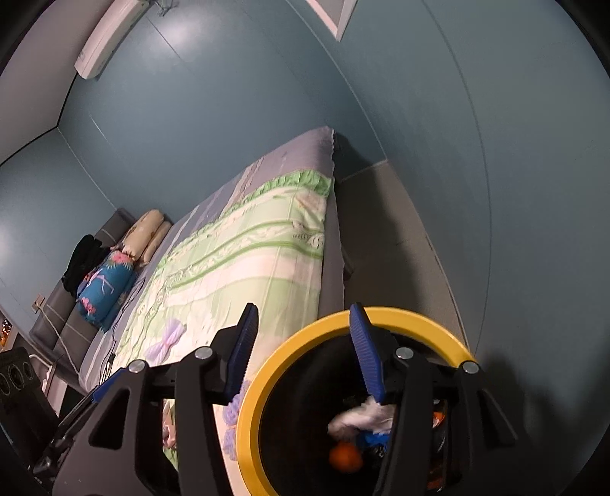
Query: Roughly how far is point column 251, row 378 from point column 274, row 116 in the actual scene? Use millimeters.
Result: 1619 mm
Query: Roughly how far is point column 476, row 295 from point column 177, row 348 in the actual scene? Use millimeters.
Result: 682 mm
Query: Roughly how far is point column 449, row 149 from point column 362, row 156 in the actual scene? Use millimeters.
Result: 1488 mm
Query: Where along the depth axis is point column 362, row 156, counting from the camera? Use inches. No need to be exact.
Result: 64 in
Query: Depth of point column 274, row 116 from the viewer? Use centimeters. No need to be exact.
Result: 146 cm
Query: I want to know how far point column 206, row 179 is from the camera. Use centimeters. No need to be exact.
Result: 185 cm
